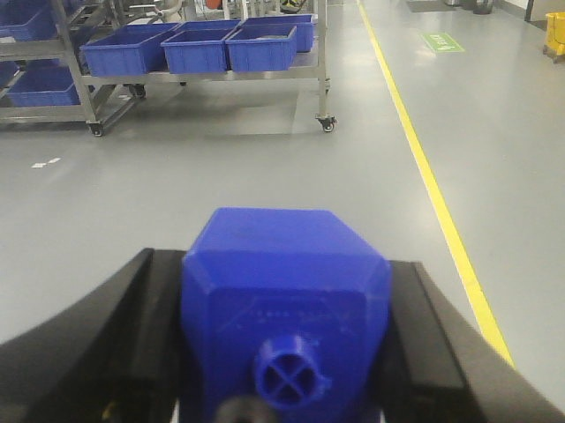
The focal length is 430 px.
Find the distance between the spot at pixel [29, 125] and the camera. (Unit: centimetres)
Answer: 293.4 centimetres
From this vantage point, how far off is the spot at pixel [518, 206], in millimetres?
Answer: 1837 millimetres
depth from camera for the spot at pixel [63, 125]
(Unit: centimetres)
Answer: 290.7 centimetres
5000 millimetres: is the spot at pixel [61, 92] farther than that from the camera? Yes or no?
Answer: no
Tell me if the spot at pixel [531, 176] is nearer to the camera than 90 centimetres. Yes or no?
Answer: no
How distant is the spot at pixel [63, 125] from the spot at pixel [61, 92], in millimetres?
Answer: 223 millimetres
